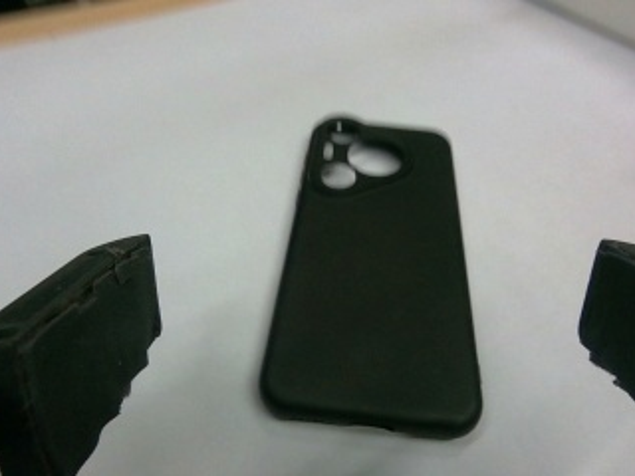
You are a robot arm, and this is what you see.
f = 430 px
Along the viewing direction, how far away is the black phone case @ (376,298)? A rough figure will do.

17 centimeters, roughly.

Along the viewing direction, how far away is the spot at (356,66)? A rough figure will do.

30 centimeters, roughly.

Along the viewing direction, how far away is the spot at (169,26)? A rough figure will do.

33 centimeters, roughly.

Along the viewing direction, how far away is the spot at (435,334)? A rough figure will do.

16 centimeters, roughly.

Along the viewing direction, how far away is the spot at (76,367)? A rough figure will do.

7 centimeters, roughly.

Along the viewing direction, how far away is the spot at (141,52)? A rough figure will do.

31 centimeters, roughly.

